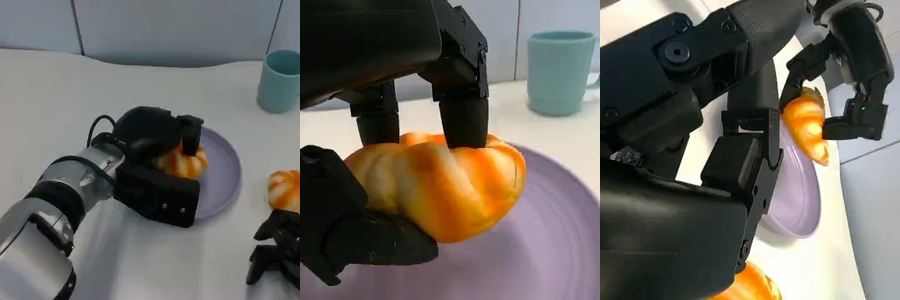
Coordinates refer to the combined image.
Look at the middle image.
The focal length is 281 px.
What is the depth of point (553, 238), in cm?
18.7
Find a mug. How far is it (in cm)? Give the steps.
Pixel: (562, 72)
Edges: (569, 31), (569, 115)
Size in the image = 115 − 31 = 84 px
True size ≈ 10.6 cm
Depth = focal length × true size ÷ size in the image = 281 × 10.6 ÷ 84 = 35.5 cm
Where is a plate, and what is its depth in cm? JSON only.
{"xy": [555, 244], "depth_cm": 18.3}
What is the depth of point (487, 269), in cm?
17.2
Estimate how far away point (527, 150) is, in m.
0.24
